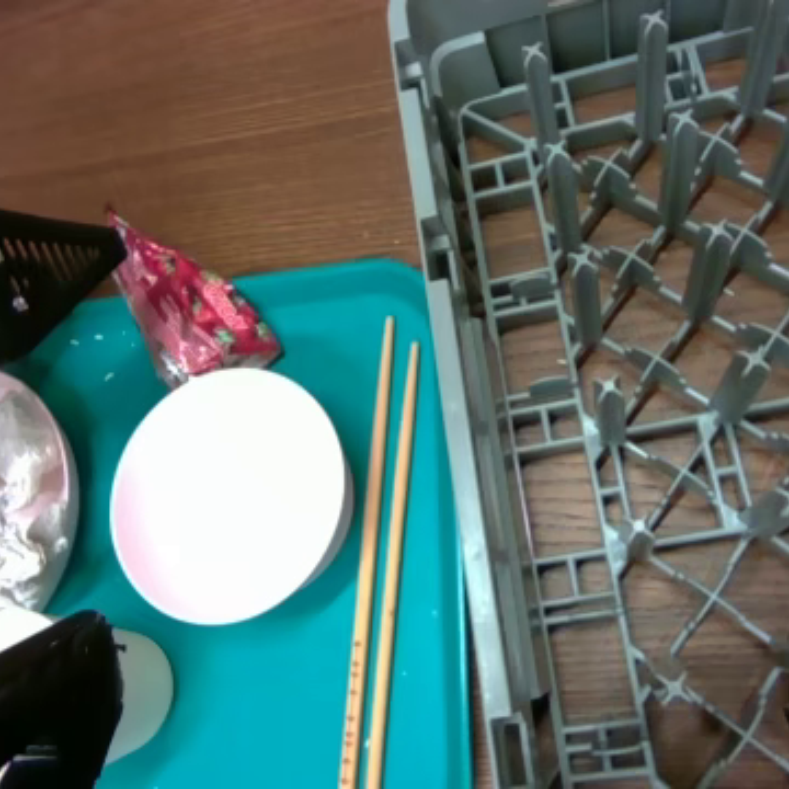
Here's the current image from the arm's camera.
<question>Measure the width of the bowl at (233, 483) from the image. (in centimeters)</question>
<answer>11.8</answer>
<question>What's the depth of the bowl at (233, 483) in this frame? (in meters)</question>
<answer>0.372</answer>
